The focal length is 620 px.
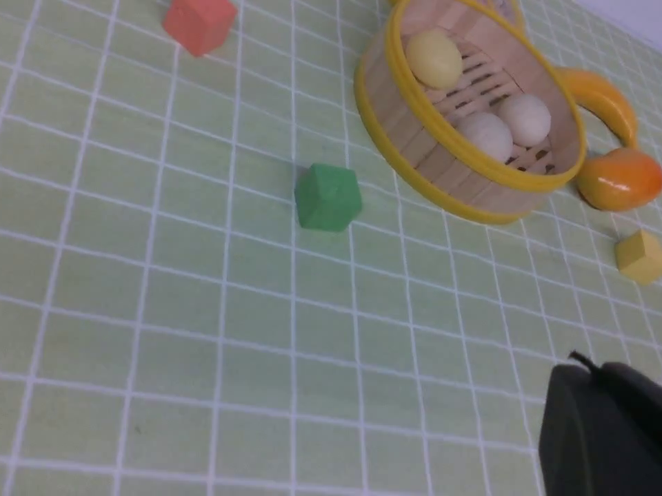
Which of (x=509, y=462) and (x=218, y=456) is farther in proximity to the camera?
(x=509, y=462)

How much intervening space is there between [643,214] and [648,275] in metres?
0.124

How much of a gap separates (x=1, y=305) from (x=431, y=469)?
0.272 meters

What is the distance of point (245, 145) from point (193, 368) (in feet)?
0.599

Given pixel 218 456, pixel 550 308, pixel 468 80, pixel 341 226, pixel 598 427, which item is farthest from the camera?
pixel 468 80

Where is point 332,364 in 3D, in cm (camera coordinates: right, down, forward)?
(0.1, 7.6, 40.7)

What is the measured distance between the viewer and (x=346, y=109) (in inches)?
21.51

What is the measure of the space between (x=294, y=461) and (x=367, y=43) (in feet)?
1.361

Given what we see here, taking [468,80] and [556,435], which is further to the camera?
[468,80]

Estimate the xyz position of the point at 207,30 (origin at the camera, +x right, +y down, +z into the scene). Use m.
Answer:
(-0.090, -0.159, 0.461)

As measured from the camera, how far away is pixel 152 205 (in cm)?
40.1

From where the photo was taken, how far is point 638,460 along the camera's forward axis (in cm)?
7.9

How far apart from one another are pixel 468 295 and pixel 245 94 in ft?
0.788

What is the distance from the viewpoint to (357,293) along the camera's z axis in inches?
17.65

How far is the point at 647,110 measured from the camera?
0.881 meters

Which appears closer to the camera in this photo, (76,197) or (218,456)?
(218,456)

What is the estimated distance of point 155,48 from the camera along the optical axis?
469 mm

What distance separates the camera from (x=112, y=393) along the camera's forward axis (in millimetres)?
331

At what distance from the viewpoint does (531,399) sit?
480 millimetres

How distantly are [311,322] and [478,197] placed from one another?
0.200 meters

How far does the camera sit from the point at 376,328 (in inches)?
17.38

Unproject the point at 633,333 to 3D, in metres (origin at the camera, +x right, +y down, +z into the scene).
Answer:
(0.292, 0.082, 0.595)

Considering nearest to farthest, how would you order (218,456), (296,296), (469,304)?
(218,456), (296,296), (469,304)
